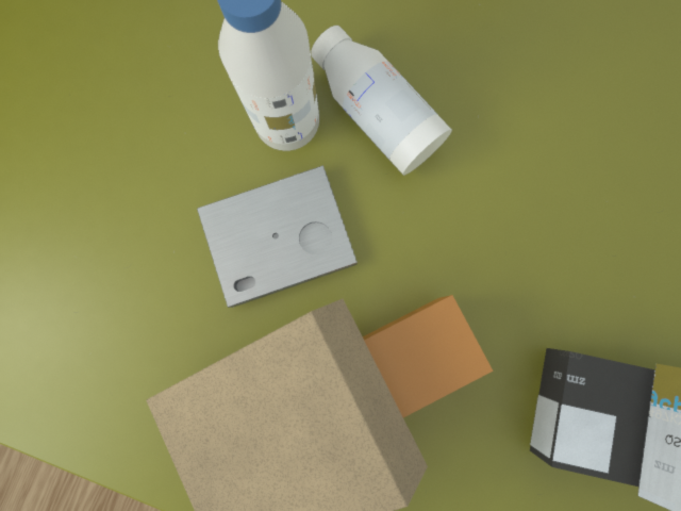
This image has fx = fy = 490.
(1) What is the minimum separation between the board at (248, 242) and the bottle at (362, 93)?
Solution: Roughly 4.0cm
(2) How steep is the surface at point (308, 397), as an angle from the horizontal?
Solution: Roughly 25 degrees
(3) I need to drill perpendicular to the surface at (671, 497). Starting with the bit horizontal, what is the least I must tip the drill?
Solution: Roughly 25 degrees
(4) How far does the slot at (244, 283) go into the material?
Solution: Roughly 1.1cm
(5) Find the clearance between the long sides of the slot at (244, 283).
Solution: Roughly 0.9cm
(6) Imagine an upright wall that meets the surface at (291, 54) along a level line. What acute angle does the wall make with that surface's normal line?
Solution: Roughly 68 degrees
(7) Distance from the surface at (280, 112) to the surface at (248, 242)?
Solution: Roughly 10.0cm
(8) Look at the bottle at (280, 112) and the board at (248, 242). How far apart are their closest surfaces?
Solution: Roughly 2.4cm
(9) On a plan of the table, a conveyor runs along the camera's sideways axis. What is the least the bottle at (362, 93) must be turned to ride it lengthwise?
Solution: Roughly 49 degrees
